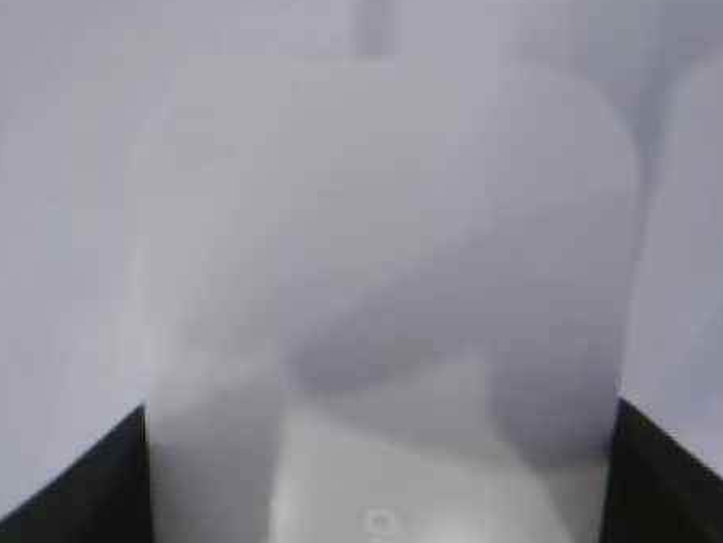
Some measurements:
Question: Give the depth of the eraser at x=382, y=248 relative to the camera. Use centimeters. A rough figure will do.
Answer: 10 centimeters.

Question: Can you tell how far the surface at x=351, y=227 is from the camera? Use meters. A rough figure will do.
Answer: 0.10 meters.

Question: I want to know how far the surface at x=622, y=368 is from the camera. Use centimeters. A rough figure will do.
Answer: 21 centimeters.

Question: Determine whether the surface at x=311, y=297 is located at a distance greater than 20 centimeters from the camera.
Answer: No.

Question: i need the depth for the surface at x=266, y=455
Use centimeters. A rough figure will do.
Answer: 11 centimeters.

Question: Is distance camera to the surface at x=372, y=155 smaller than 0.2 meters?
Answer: Yes.

